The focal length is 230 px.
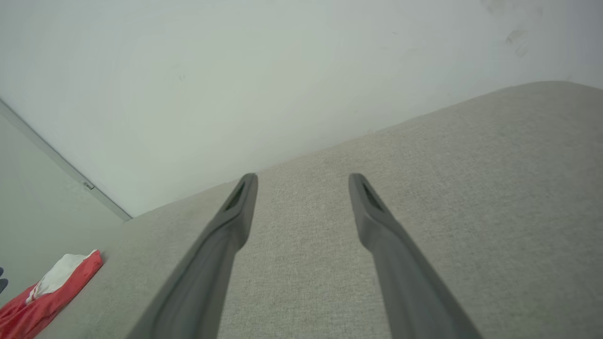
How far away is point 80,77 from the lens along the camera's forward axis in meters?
0.64

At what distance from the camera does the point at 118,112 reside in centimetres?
69.3

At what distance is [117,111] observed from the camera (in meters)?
0.69

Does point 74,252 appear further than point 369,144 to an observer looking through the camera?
Yes

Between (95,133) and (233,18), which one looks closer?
(233,18)

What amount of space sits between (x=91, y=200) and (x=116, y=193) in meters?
0.09

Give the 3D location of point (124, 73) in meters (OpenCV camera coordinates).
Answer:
(-0.488, -0.258, 0.622)

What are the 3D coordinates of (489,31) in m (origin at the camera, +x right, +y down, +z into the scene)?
(0.401, -0.286, 0.465)

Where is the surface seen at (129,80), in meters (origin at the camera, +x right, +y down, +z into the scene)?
(-0.479, -0.241, 0.630)

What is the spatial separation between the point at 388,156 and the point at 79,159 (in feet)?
3.53

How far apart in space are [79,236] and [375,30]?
1.16 m

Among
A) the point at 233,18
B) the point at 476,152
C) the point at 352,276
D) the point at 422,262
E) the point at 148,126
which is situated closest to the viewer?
the point at 422,262

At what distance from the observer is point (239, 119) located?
65.2 cm

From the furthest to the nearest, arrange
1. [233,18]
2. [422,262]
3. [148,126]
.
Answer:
1. [148,126]
2. [233,18]
3. [422,262]

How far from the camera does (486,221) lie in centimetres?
20.5

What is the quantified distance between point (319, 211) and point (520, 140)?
10.16 inches

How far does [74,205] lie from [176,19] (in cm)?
79.5

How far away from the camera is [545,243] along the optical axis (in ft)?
0.56

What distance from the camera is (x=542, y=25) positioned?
44.3 cm

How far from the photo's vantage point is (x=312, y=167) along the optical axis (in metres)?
0.41

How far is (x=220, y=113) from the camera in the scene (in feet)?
2.13

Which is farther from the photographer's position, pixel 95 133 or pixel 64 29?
pixel 95 133

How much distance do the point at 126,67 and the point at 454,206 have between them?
799mm
